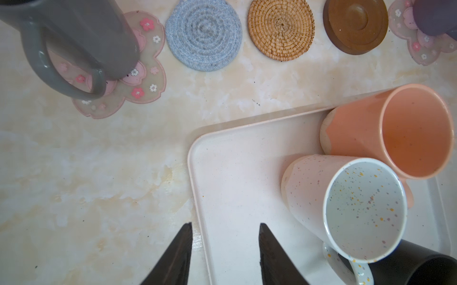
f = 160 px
camera view, up or down, to get the fingers pointed at the black cup at (414,265)
Answer:
down
How far left or right should I steer the arm to line up with the grey-blue coaster at (203,24)?
Answer:
left 3.1 centimeters
Could you tell me how far to the left or right the tray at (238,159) is from the fingers?
Answer:
right 1.8 centimeters
Lateral offset, tool tip to the white cup at (345,197)?
Answer:
right 15.7 centimeters
If the end effector travels 4 centimeters straight along where it's pointed, does it stop short of the black cup at (414,265)?
Answer:
nope
Compute the distance along the gripper's forward axis from the finger tips to the white cup at (345,197).
Answer:
9.3 centimeters
